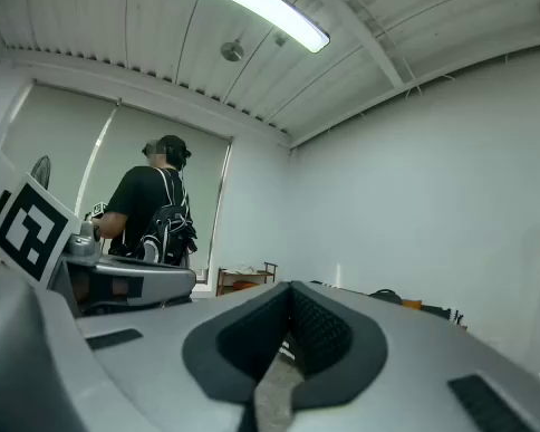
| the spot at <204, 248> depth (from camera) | 231 centimetres |
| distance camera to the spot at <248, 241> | 243 centimetres |
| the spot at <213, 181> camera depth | 236 centimetres |
